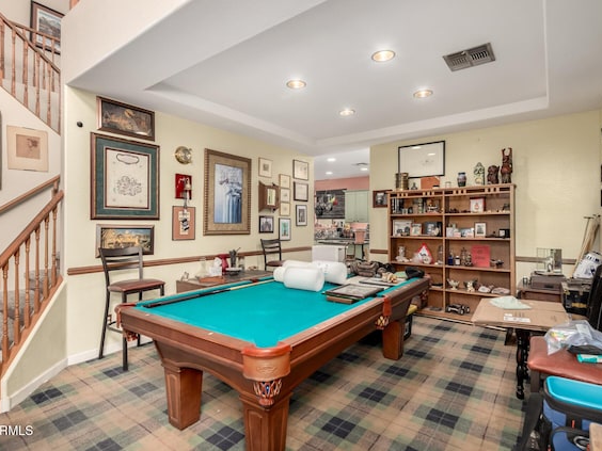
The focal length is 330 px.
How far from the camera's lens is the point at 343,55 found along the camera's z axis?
2811mm

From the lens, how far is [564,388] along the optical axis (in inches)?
51.6

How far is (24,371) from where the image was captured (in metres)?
2.52

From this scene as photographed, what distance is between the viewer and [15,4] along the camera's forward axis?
447 cm

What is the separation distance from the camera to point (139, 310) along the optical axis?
2.04 metres

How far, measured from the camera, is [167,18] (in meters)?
2.02

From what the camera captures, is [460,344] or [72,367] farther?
[460,344]

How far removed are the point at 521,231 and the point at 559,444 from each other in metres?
3.71

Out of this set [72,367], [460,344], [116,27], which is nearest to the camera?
[116,27]

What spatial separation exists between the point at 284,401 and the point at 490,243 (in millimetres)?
4058

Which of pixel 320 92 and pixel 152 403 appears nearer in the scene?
pixel 152 403

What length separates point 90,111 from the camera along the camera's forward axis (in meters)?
3.23

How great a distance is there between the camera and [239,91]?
3593mm

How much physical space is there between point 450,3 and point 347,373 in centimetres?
289

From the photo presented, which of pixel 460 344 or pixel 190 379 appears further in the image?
pixel 460 344

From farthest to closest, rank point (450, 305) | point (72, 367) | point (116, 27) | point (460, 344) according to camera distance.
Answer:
point (450, 305)
point (460, 344)
point (72, 367)
point (116, 27)

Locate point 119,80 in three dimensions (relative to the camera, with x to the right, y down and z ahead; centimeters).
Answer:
(-161, -129, 294)

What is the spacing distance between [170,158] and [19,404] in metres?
2.63

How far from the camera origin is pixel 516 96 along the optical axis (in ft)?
12.3

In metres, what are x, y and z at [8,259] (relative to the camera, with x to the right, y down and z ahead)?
(-2.12, 0.25, 2.40)

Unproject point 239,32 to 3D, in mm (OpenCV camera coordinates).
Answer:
(-398, -1252, 2158)

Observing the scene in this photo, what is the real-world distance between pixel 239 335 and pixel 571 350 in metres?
1.74

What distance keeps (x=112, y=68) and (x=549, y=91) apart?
4.04 m
